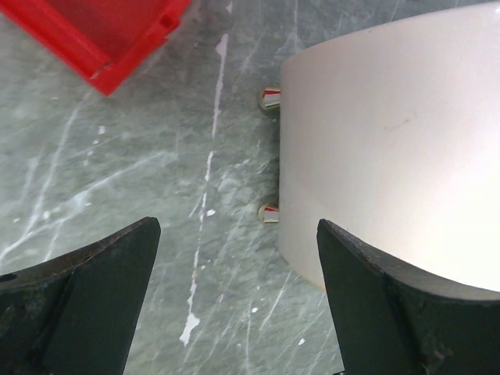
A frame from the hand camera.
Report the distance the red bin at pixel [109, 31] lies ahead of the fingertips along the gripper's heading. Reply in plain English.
Along the gripper's pointing direction, the red bin at pixel [109, 31] lies ahead of the fingertips by 17.1 cm.

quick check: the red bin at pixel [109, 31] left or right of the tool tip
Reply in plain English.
Relative to the gripper, the red bin at pixel [109, 31] is on the left.

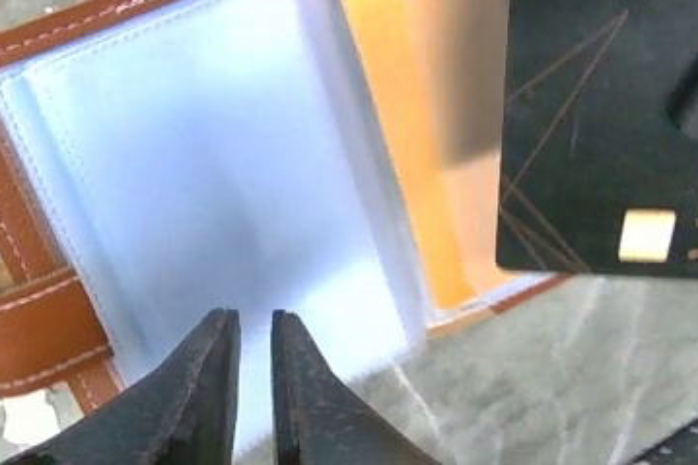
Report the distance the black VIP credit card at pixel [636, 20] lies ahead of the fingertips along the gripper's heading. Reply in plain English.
Along the gripper's pointing direction, the black VIP credit card at pixel [636, 20] lies ahead of the fingertips by 1.8 cm.

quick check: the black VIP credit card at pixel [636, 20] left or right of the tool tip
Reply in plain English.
Relative to the gripper, the black VIP credit card at pixel [636, 20] is on the right.

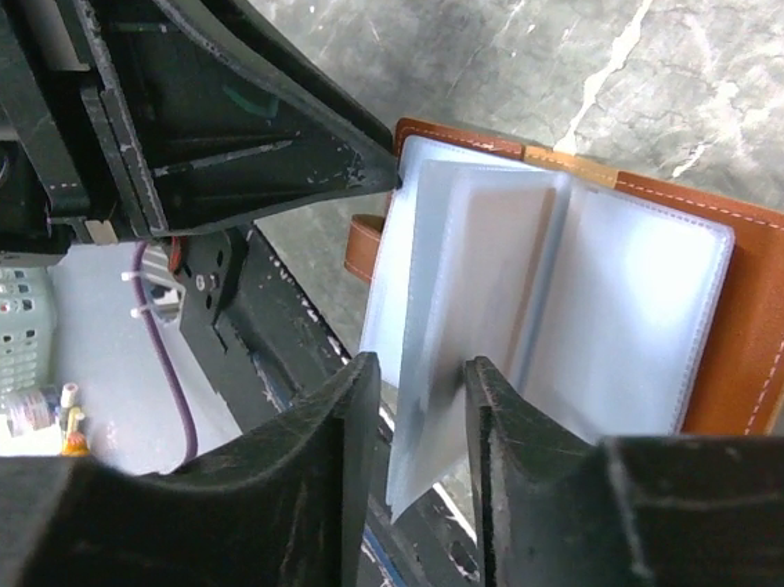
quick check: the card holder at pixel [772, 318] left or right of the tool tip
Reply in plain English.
Relative to the gripper, the card holder at pixel [772, 318] is on the right.

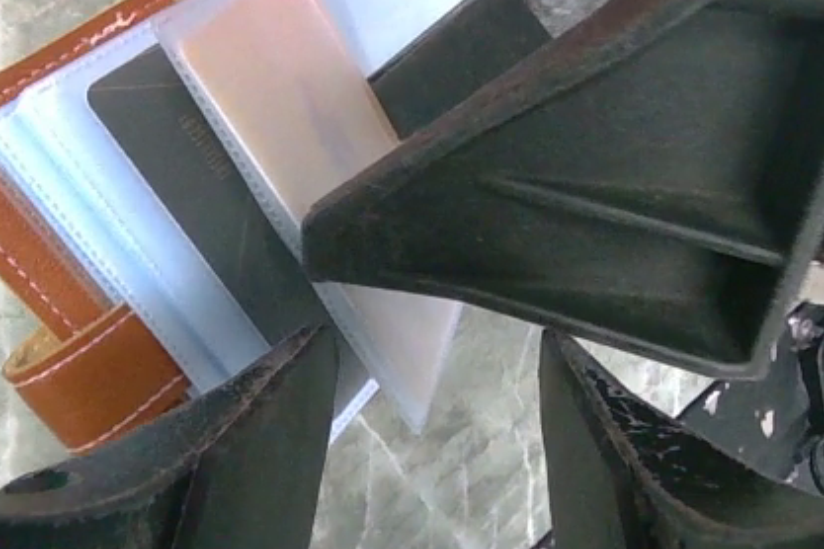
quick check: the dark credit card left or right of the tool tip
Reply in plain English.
Relative to the gripper, the dark credit card is on the left.

